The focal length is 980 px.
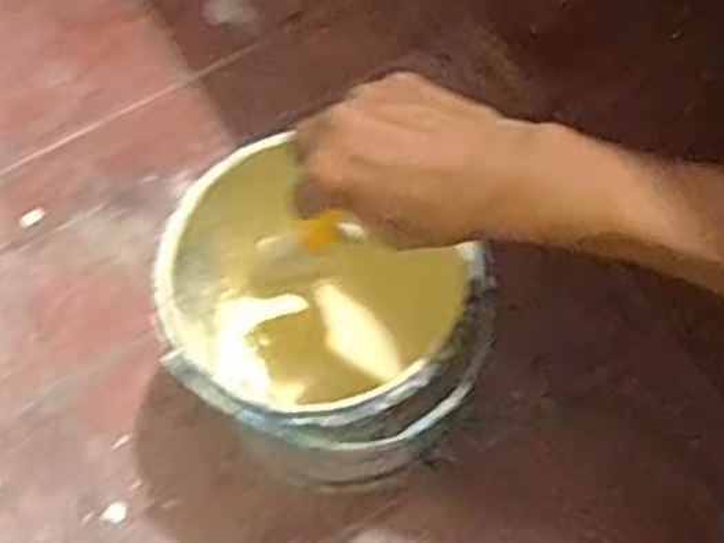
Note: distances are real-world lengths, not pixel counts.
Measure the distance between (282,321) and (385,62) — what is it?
29.6cm

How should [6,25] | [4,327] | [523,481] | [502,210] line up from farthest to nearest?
[6,25] > [4,327] > [523,481] > [502,210]

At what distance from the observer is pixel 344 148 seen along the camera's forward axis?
444 mm

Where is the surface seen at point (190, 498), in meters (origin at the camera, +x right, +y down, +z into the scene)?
(-0.119, 0.158, 0.689)

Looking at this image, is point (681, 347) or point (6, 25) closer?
point (681, 347)

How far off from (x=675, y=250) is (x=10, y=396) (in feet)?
1.710

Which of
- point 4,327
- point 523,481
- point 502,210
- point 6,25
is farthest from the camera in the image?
point 6,25

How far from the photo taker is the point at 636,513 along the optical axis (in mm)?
662

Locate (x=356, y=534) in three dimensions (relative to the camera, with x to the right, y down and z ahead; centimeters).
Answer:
(-0.4, 17.9, 66.9)

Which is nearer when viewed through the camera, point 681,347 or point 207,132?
point 681,347

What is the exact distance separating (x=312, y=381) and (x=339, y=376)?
0.019m

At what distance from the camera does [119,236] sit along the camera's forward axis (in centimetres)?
77.5

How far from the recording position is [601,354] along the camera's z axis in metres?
0.699

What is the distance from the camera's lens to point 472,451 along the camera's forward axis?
26.70 inches

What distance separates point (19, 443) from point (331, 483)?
230 millimetres

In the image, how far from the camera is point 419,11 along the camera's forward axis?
872 mm

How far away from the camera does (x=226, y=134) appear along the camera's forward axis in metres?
0.806

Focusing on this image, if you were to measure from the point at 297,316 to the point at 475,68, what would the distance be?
0.973 feet

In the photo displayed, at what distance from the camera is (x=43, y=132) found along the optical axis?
822 millimetres

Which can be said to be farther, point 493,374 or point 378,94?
point 493,374

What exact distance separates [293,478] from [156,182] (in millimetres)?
267

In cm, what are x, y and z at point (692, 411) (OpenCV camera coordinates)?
(23.3, 9.9, 68.4)

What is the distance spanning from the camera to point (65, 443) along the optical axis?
2.356 ft
